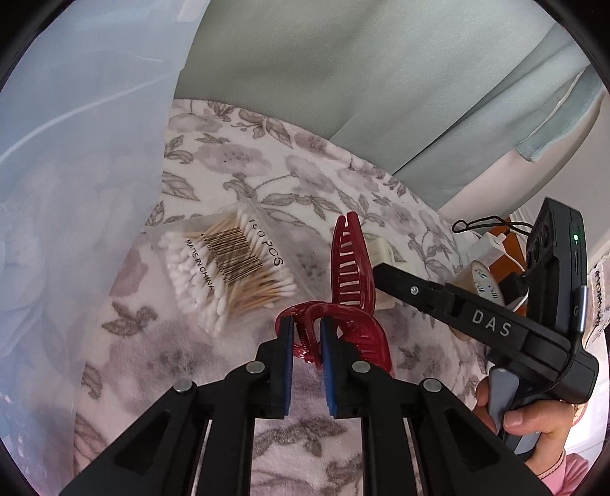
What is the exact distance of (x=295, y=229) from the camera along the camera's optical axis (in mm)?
195

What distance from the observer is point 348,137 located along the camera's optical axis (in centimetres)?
26.7

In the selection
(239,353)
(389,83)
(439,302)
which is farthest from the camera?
(389,83)

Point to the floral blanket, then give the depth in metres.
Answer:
(267,179), 0.212 metres

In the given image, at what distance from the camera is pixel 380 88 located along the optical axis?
19.8cm

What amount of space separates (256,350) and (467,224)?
1.306 feet

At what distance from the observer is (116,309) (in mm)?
103

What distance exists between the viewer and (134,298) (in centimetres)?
11.2

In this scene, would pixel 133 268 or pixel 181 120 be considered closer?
pixel 133 268

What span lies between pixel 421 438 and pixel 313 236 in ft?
0.557

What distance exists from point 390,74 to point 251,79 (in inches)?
6.29

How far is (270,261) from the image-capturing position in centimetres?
14.4

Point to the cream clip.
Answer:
(381, 248)

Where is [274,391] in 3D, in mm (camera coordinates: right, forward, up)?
(-10, 70, -43)

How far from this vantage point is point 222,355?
0.121m

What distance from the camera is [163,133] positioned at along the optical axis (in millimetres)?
106

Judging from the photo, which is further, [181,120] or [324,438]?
[181,120]

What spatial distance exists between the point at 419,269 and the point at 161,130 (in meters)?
0.275

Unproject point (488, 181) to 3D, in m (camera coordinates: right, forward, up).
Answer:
(0.322, 0.295, 0.141)
